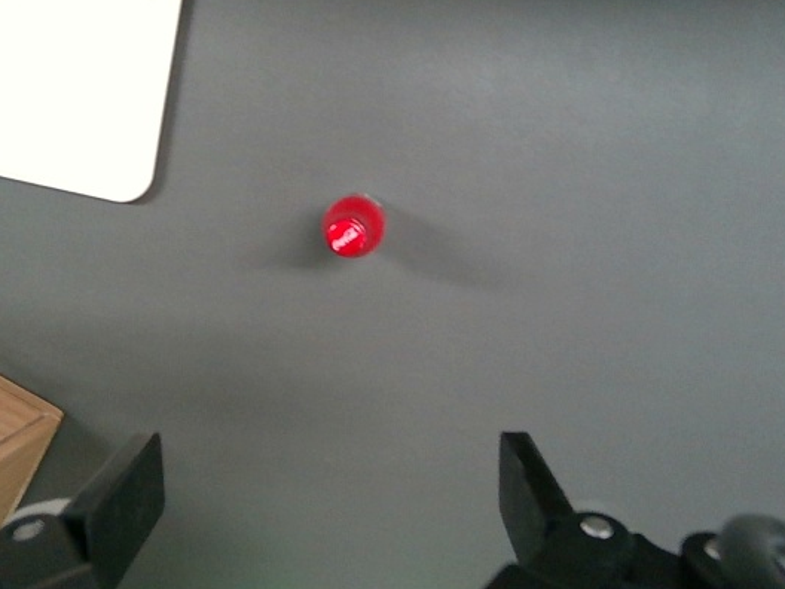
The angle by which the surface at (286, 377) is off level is 0°.
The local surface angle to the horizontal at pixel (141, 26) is 1°.
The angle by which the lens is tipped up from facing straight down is 11°.
